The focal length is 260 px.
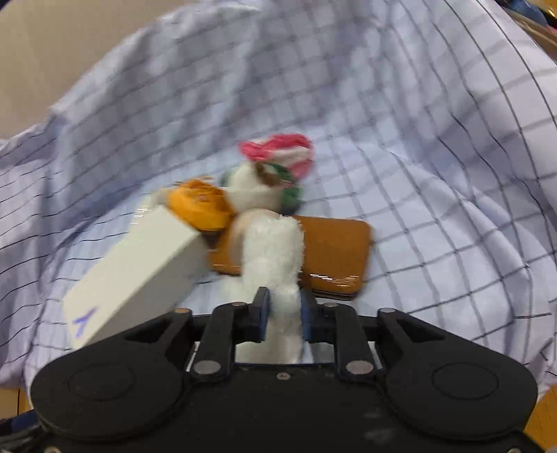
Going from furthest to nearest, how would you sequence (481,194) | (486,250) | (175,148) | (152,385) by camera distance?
(175,148)
(481,194)
(486,250)
(152,385)

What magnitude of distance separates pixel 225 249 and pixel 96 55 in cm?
40.0

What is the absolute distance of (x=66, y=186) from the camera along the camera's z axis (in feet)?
1.067

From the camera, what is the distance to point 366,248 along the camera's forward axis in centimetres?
21.7

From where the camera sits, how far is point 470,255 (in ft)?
0.624

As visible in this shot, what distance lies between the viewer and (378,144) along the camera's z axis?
324 millimetres

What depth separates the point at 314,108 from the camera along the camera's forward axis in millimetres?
345

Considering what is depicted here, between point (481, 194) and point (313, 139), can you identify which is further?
point (313, 139)

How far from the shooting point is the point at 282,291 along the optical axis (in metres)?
0.128

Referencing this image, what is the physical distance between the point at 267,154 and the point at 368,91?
0.565ft

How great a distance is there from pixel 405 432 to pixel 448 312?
179 mm

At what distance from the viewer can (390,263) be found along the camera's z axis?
0.214 m

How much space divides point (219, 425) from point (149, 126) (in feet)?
1.411

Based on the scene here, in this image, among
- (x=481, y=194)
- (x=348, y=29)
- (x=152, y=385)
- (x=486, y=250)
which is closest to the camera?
(x=152, y=385)

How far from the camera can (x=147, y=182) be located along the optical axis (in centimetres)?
41.0

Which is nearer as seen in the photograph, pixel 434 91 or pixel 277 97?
pixel 434 91

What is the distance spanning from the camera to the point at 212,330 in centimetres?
7.3

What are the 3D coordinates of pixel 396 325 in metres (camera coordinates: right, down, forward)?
(0.037, 0.032, 0.077)

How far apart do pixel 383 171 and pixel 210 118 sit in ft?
0.853

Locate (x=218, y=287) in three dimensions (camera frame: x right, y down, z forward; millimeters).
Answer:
(-66, 57, 246)

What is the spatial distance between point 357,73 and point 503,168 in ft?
0.753

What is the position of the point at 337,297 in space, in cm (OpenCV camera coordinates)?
(4.2, 5.5, 20.5)
